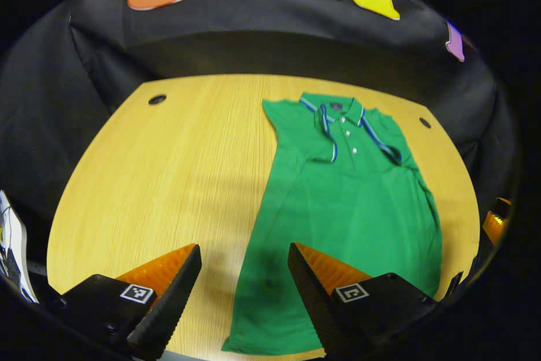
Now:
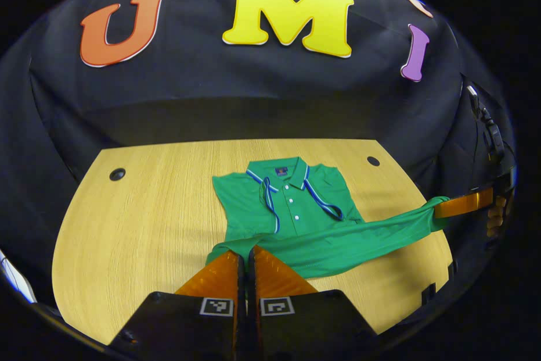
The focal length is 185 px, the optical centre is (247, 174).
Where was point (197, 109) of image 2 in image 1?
[249, 42]
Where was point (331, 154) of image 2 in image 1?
[385, 105]
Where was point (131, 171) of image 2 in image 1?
[172, 96]
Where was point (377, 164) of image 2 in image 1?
[429, 126]
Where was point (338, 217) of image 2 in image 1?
[396, 160]
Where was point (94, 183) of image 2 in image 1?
[130, 109]
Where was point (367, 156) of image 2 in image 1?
[419, 117]
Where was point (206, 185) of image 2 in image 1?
[254, 109]
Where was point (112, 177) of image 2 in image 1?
[151, 102]
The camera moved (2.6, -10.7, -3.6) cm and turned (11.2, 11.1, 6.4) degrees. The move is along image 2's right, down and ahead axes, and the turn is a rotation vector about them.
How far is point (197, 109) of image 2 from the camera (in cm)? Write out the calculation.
In image 1: (249, 42)
Lens distortion: too large to triangulate
Depth by eye ≈ 46.0 cm
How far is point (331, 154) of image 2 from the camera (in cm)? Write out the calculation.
In image 1: (385, 105)
Lens distortion: too large to triangulate
Depth by eye ≈ 55.2 cm
